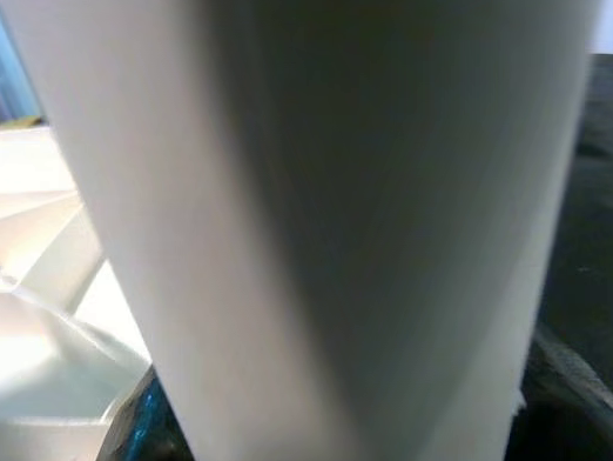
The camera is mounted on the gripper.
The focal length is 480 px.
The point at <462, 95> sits 4.6 centimetres from the camera.
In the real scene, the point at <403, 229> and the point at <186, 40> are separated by 2.8 centimetres, point to point.
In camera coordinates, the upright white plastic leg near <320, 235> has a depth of 4.8 centimetres.
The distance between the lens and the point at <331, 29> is 4.1 centimetres.
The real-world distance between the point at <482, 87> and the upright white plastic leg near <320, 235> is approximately 2.1 centimetres.
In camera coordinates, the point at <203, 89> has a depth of 4.4 centimetres.
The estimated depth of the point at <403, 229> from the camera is 5.0 centimetres.
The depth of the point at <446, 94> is 4.6 centimetres.
